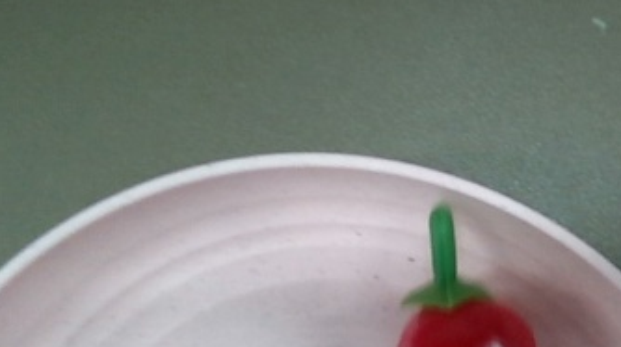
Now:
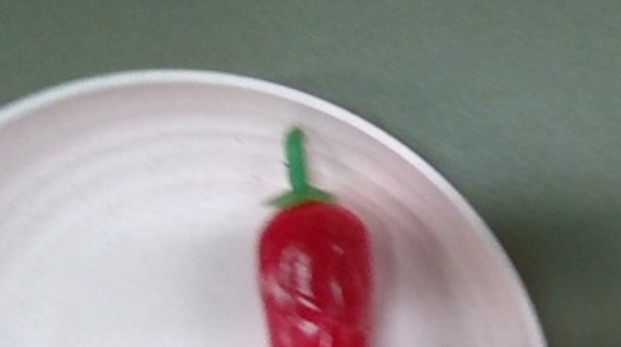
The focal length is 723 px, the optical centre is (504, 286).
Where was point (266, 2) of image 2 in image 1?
[387, 71]
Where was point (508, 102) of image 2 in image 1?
out of view
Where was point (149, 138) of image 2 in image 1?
[255, 231]
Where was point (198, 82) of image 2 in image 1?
[321, 162]
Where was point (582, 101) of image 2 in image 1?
out of view
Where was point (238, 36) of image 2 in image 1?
[355, 110]
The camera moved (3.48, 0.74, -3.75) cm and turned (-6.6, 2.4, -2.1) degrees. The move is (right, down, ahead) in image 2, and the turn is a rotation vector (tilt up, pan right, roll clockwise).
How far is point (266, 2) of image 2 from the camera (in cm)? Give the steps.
Same point in image 1: (387, 71)
Lens distortion: small
Corrected for the turn = (387, 71) rotated by (6.6, -2.4, 2.1) degrees = (360, -30)
Disparity in x = 360 - 266 = 94 px
Pixels from centre = 360 - 504 = -144 px
Depth = (focal length × move right - pixels from centre × move ahead) / disparity = (723 × 3.48 - (-144) × (-3.75)) / 94 = (2516.04 - 540) / 94 = 1976.04 / 94 = 21.0 cm
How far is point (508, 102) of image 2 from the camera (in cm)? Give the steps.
Same point in image 1: out of view, so can't triangulate
Depth by eye ≈ 21.6 cm
